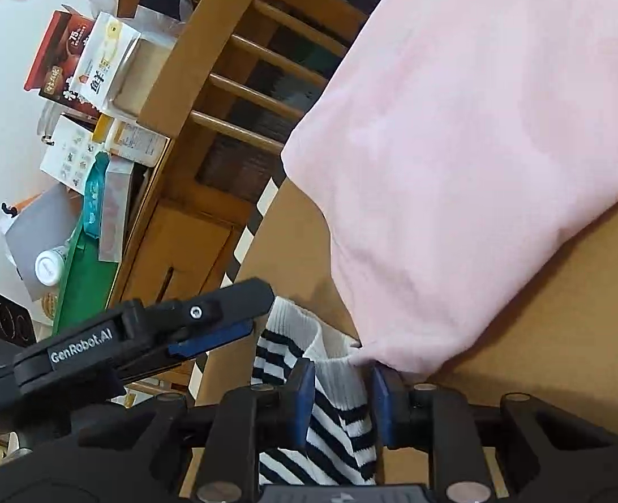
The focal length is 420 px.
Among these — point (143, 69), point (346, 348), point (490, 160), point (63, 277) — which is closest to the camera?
point (490, 160)

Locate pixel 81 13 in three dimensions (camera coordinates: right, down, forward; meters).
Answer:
(-0.430, -0.442, 0.608)

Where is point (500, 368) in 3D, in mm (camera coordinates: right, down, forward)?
(60, 36, 118)

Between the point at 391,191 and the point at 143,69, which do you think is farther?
the point at 143,69

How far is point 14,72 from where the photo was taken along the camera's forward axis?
733mm

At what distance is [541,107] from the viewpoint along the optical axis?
0.390 feet

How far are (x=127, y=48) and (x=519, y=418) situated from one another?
24.76 inches

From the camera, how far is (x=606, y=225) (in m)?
0.100

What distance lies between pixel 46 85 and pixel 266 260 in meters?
0.649

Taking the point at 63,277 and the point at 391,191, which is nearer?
the point at 391,191

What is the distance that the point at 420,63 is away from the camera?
7.01 inches

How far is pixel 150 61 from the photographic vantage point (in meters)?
0.538

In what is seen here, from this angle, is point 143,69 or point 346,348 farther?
point 143,69

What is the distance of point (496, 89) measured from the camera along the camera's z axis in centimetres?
13.7

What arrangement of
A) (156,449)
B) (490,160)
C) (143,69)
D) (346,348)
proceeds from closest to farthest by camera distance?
1. (156,449)
2. (490,160)
3. (346,348)
4. (143,69)

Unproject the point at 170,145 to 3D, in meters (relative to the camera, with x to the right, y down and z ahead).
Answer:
(-0.207, -0.157, 0.589)

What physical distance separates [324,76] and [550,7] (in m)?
0.470

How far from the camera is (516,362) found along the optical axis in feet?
0.374

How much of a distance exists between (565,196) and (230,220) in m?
0.658

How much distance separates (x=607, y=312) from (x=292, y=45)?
1.799ft

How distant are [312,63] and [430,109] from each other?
44.5 centimetres

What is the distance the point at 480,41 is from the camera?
151mm

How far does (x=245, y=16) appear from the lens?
493 mm
